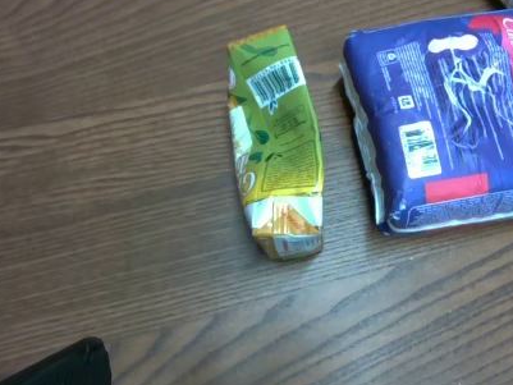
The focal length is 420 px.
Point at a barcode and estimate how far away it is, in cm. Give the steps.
Location: (280, 78)
Edges: (254, 94), (300, 66)
Span in the image = sqrt((300 - 254)**2 + (94 - 66)**2) = 54 px
Actual span ~ 3.3 cm
Distance = focal length * actual span / span in the image = 420 * 3.3 / 54 = 25.7 cm
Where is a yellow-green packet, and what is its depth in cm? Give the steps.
Location: (274, 124)
Edges: (264, 32), (289, 257)
Span in the image = sqrt((289 - 264)**2 + (257 - 32)**2) = 226 px
Actual span ~ 13.5 cm
Distance = focal length * actual span / span in the image = 420 * 13.5 / 226 = 25.1 cm
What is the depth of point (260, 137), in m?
0.257
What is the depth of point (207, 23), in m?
0.323
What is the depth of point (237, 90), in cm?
26.1
